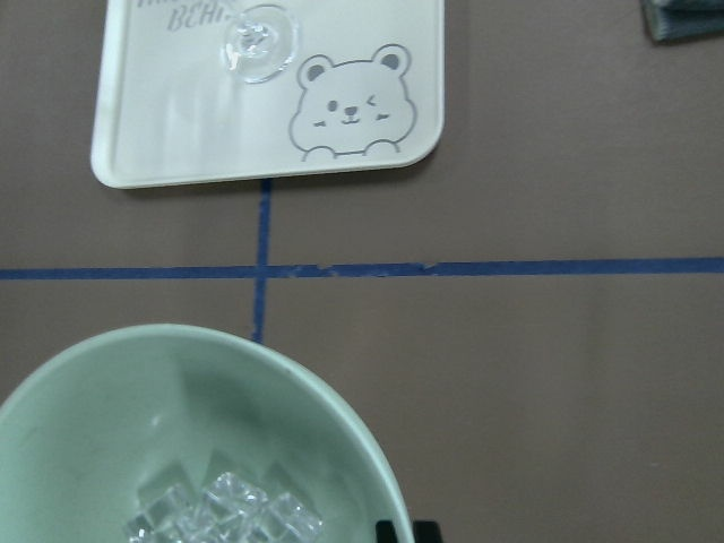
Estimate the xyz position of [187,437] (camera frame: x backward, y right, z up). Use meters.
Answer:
(-0.195, -0.066, -0.063)

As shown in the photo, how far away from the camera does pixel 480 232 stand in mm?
377

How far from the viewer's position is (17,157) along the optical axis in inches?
19.92

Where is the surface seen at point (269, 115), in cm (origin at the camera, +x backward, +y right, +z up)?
(-43.5, -7.8, 12.8)

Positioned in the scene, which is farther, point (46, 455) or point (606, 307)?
point (606, 307)

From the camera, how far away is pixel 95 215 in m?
0.470

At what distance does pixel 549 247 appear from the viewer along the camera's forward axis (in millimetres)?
363

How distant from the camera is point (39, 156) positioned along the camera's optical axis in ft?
1.637

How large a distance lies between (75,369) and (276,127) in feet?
0.958

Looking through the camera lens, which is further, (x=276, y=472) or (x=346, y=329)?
(x=346, y=329)

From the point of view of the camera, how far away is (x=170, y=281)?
44.0cm

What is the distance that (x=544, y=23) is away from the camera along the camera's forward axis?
1.270 ft

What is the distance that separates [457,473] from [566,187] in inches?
8.34

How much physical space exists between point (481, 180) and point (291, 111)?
0.166 m

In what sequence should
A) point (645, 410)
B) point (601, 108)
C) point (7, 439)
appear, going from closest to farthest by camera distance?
point (7, 439) < point (645, 410) < point (601, 108)

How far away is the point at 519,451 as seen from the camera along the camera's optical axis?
0.349 metres

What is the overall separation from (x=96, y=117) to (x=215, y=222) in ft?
0.515

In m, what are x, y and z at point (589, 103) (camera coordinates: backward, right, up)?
(-0.370, 0.160, 0.118)

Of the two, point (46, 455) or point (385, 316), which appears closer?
point (46, 455)

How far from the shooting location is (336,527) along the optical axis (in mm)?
192

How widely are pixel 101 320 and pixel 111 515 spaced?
0.294 m

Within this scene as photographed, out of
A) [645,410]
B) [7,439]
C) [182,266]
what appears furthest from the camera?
[182,266]

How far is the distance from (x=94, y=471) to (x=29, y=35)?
20.31 inches
